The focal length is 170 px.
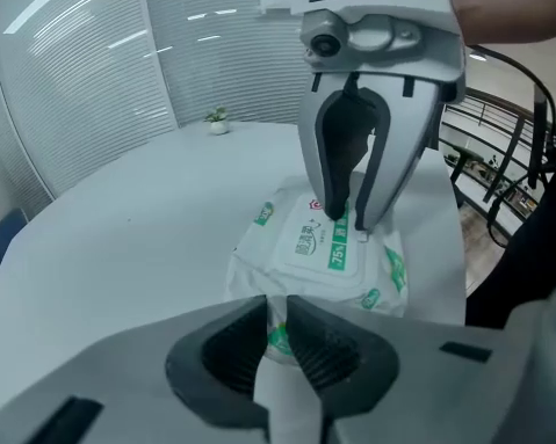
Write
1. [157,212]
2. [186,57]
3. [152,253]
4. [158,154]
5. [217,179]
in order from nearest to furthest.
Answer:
1. [152,253]
2. [157,212]
3. [217,179]
4. [158,154]
5. [186,57]

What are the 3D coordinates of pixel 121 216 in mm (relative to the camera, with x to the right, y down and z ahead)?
(-292, -6, 262)

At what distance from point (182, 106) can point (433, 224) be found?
42.78 inches

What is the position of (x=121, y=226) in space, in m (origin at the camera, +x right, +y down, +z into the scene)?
(-0.266, 0.013, 0.240)

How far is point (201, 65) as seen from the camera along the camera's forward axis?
63.1 centimetres

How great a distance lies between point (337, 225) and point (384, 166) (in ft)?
0.234

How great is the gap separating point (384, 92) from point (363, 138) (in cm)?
7.8

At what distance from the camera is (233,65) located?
26.58 inches

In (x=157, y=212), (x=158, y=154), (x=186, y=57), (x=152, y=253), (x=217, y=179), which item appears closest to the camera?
(x=152, y=253)

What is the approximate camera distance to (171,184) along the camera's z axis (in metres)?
0.317

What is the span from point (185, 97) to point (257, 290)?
102.1 centimetres

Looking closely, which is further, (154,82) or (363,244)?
(154,82)

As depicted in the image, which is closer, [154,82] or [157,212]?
[157,212]

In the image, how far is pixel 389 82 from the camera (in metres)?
0.073

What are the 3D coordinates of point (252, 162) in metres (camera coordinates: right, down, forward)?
(-0.052, -0.120, 0.340)

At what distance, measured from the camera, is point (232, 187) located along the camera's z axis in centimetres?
28.3

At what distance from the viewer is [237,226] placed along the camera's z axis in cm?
21.6

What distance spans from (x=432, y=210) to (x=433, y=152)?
0.237m

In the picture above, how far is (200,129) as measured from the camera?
65.4 cm

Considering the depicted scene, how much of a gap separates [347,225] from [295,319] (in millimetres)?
92

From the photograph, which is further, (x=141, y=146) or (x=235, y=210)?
(x=141, y=146)

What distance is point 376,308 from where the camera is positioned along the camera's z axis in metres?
0.110

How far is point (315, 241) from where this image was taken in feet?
0.477
